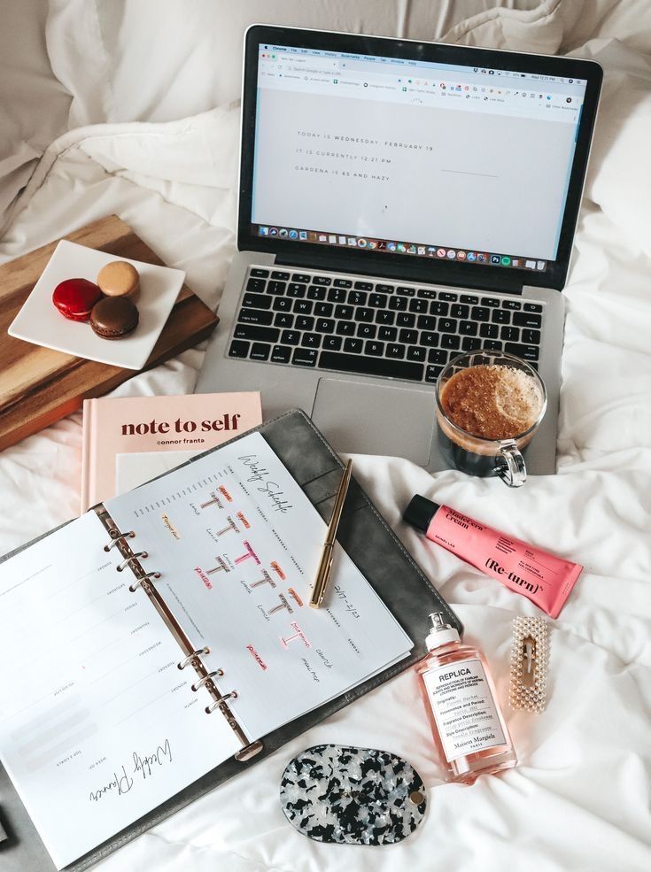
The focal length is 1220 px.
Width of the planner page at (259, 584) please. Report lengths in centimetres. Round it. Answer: 13
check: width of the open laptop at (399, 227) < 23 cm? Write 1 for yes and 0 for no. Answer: 0
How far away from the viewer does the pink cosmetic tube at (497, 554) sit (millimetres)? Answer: 959
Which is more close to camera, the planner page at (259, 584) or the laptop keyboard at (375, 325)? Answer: planner page
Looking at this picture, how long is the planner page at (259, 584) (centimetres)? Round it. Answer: 21
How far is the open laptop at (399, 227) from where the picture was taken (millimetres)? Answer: 1104
